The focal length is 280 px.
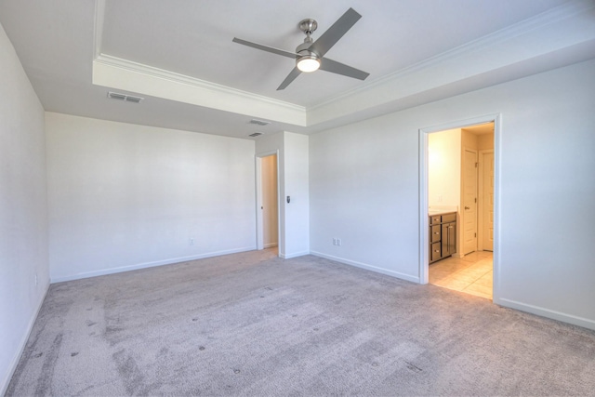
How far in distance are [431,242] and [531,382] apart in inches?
115

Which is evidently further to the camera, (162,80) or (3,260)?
(162,80)

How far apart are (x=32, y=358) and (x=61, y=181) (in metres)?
2.76

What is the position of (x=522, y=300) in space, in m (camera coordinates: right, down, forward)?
(2.35, 1.06, 2.88)

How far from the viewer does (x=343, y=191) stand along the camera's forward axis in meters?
4.85

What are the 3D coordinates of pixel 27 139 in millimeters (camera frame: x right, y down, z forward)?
(-2702, -586, 2764)

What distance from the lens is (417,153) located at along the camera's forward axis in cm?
374

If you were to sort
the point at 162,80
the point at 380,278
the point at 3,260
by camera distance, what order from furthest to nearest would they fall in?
the point at 380,278, the point at 162,80, the point at 3,260

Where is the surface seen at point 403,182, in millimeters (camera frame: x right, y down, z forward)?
(1510, -224, 3920)

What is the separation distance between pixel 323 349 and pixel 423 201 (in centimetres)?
241

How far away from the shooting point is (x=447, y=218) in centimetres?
502

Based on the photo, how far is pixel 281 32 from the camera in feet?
8.23

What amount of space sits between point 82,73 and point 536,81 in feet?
14.8

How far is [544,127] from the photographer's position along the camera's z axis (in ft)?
8.89

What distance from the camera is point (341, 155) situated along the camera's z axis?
486cm

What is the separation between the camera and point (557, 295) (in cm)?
268

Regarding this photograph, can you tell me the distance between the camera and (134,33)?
2.50 meters

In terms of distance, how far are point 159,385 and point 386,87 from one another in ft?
12.4

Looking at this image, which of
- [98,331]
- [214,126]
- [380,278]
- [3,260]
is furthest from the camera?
[214,126]

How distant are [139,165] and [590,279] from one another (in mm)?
5900

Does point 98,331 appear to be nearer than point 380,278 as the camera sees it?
Yes

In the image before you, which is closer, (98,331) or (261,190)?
(98,331)

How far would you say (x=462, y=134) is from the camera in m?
5.19
